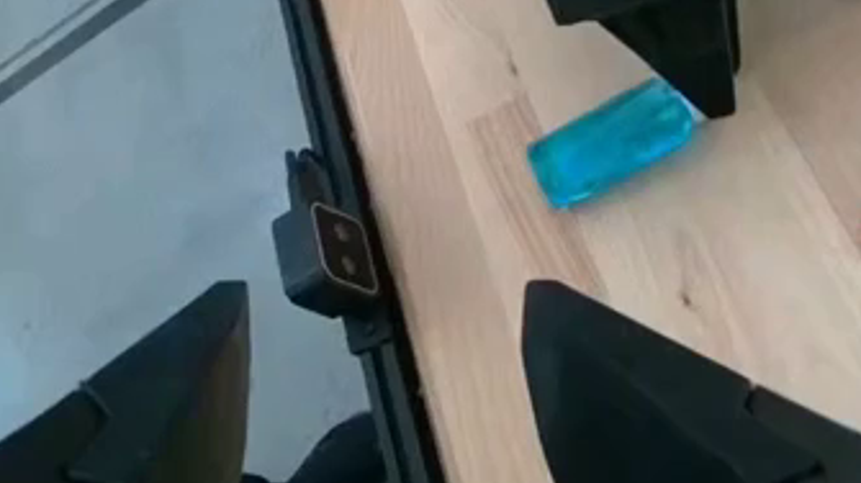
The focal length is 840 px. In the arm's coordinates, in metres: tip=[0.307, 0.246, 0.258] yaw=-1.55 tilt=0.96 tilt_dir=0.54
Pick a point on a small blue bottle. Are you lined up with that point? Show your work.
Small blue bottle: at (638, 127)
Going straight down, the gripper lands at: (767, 471)
Offset right in the picture ≈ -0.020 m
Offset up in the picture ≈ 0.144 m
Picture right, in the arm's axes = (cos(yaw), sin(yaw)) = (cos(-1.55), sin(-1.55)) = (0.021, -1.000)
Picture up, in the arm's axes = (-sin(yaw), cos(yaw)) = (1.000, 0.021)
Move = offset right · picture right + offset up · picture up = -0.020 · (0.021, -1.000) + 0.144 · (1.000, 0.021) = (0.144, 0.023) m
Goal = tip + move = (0.307, 0.246) + (0.144, 0.023) = (0.451, 0.269) m
Distance to move = √(0.144² + 0.023²) = 0.146 m
Lined up (within 0.02 m)? 0.146 ≥ 0.02, so no
